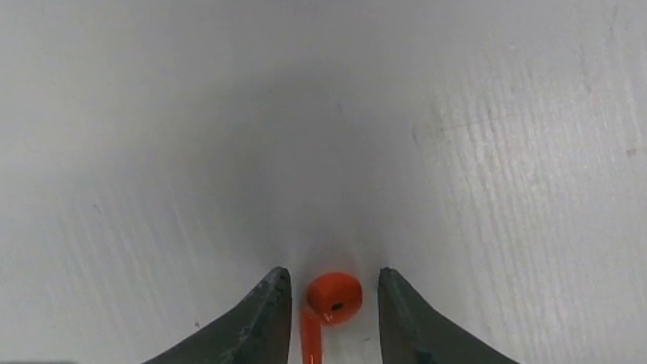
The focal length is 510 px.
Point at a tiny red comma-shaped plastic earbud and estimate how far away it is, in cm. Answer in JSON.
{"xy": [333, 295], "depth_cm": 14.8}
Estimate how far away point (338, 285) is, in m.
0.149
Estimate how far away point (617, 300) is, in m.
0.148
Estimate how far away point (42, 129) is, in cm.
15.0
